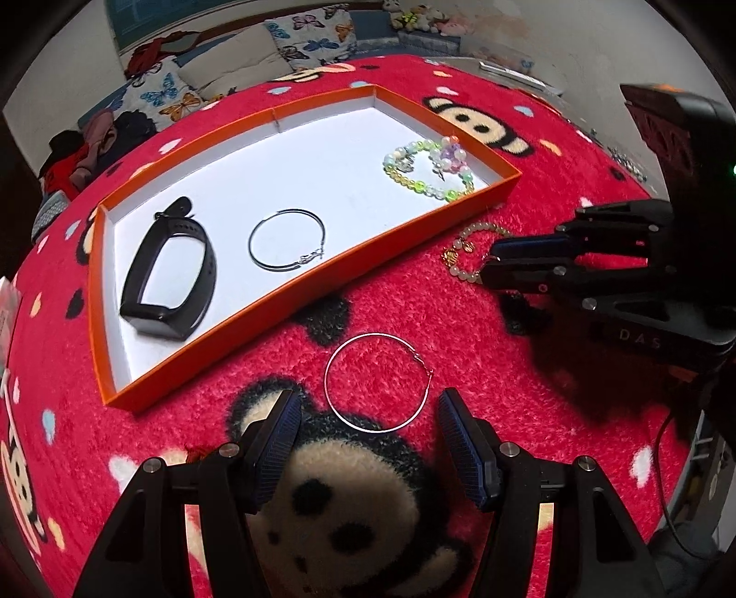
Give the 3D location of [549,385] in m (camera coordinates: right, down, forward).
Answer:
(0.102, 0.037, 0.132)

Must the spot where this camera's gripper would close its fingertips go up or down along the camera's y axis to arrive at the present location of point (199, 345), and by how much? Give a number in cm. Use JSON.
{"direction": "up", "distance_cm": 2.3}

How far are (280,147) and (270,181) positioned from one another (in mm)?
52

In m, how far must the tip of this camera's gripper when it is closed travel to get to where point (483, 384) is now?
0.059

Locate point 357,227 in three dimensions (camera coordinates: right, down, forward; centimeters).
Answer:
(-0.7, -5.8, 17.2)

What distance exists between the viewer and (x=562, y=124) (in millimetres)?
275

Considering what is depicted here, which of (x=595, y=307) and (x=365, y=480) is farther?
(x=365, y=480)

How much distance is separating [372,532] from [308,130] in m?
0.311

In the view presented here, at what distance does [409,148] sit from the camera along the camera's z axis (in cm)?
20.7

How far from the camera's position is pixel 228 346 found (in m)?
0.127

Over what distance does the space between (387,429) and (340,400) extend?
0.026m

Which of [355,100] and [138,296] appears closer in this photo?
[138,296]

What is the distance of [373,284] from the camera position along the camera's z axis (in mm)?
159

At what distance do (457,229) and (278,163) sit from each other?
152 millimetres

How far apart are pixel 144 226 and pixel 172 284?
0.278ft

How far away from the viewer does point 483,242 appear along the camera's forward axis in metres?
0.176

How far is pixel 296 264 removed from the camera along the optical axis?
157mm

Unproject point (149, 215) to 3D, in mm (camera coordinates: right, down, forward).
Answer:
(-188, -89, 176)

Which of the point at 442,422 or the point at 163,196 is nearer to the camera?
the point at 442,422

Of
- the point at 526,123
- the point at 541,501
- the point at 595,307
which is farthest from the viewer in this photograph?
the point at 526,123

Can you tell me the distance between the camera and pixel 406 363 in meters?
0.138

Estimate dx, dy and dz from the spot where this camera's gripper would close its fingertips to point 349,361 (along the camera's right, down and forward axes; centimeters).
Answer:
(-0.9, -1.4, 0.7)

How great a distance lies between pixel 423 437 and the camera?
12.2cm

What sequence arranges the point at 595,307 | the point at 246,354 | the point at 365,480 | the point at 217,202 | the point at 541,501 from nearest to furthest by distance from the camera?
the point at 541,501
the point at 595,307
the point at 365,480
the point at 246,354
the point at 217,202

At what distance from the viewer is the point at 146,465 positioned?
59mm

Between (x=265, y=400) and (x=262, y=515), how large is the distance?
0.192 ft

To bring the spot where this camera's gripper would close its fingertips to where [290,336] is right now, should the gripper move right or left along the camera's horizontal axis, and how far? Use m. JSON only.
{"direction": "left", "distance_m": 0.040}
